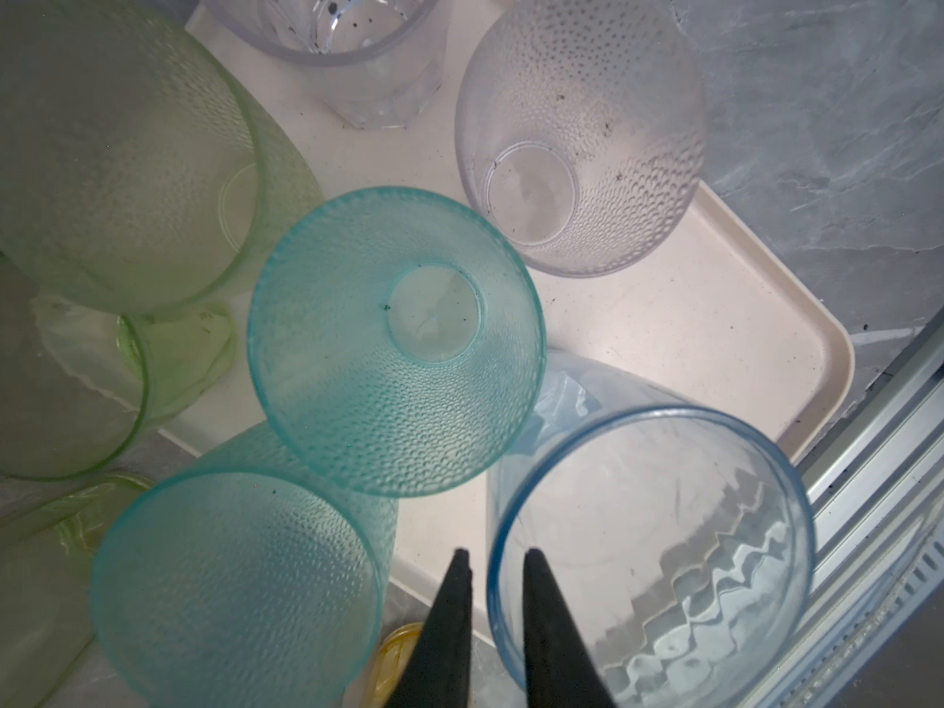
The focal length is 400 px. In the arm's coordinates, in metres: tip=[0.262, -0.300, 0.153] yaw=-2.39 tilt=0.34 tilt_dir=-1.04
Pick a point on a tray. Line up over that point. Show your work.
Tray: at (704, 318)
Going straight down, the gripper lands at: (496, 576)
Offset right in the picture: about 0.135 m
Offset up in the picture: about 0.048 m
Picture right, in the arm's axes = (cos(yaw), sin(yaw)) = (cos(-2.39), sin(-2.39)) = (-0.731, -0.683)
Picture up, in the arm's axes = (-sin(yaw), cos(yaw)) = (0.683, -0.731)
Move = offset right * picture right + offset up * picture up = 0.135 * (-0.731, -0.683) + 0.048 * (0.683, -0.731) = (-0.066, -0.127) m
Goal = tip + move = (0.262, -0.300) + (-0.066, -0.127) = (0.196, -0.427) m
Length of the move = sqrt((-0.066)^2 + (-0.127)^2) = 0.143 m
Lined up before moving (within 0.02 m)? 0.143 >= 0.02, so no
